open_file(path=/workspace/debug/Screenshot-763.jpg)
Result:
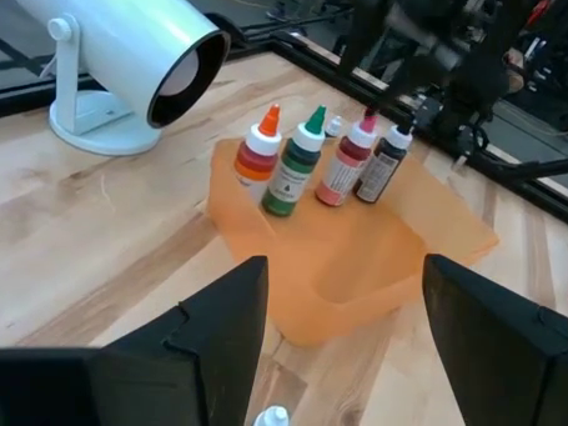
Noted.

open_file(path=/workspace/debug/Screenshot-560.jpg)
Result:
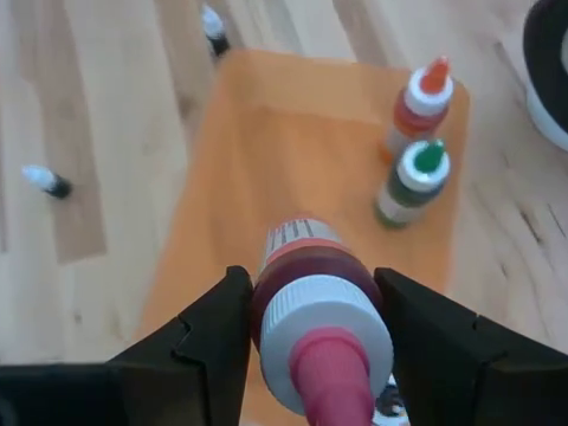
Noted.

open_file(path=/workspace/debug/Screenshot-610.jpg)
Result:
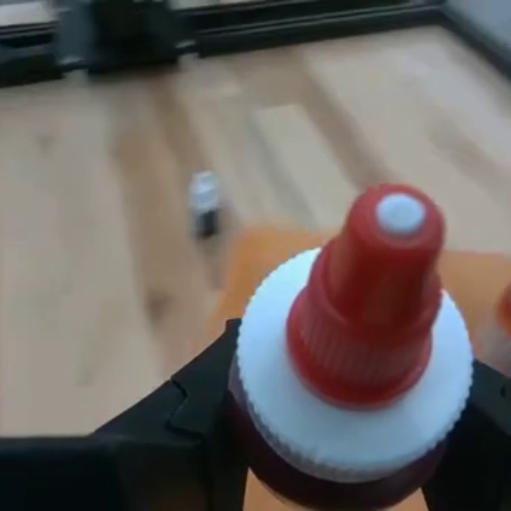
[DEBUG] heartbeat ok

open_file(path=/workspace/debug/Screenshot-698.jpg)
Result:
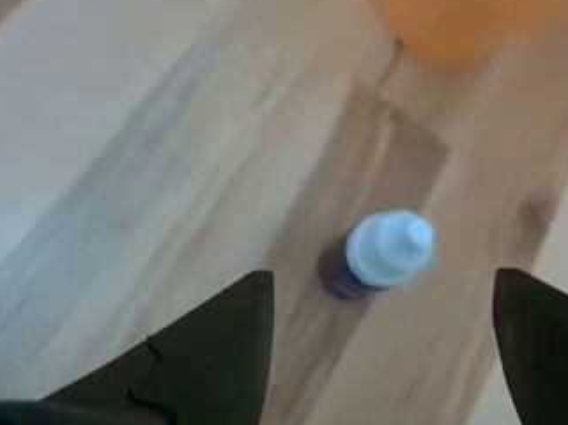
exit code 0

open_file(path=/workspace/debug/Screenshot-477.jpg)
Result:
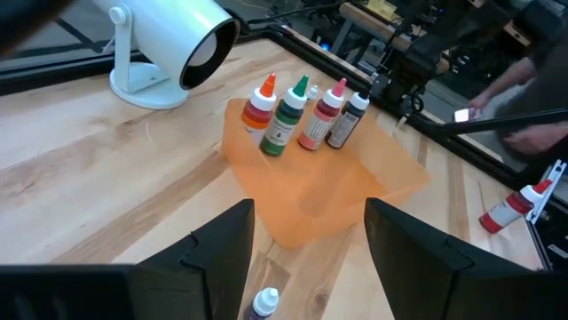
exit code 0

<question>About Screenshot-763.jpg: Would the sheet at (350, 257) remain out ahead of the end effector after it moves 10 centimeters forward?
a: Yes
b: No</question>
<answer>a</answer>
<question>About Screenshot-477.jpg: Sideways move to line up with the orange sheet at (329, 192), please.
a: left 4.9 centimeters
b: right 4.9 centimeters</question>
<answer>b</answer>
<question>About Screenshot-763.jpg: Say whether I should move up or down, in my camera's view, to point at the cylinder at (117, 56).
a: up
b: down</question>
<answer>a</answer>
